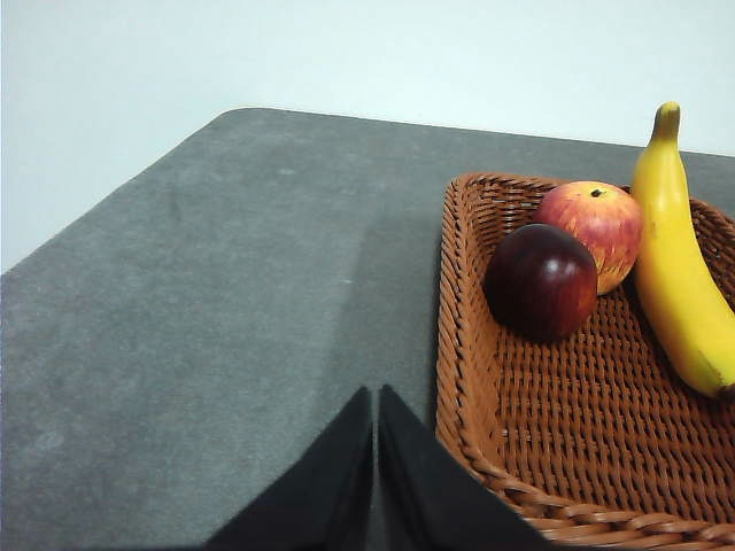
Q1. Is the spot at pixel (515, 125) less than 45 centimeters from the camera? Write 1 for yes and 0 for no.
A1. 0

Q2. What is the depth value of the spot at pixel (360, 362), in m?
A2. Estimated at 0.295 meters.

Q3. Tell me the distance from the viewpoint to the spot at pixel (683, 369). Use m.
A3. 0.281 meters.

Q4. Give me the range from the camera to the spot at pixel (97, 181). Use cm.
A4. The depth is 77.7 centimeters.

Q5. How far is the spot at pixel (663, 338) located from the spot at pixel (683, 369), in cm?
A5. 2.7 centimeters

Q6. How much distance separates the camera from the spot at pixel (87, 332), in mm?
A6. Somewhere near 299 millimeters.

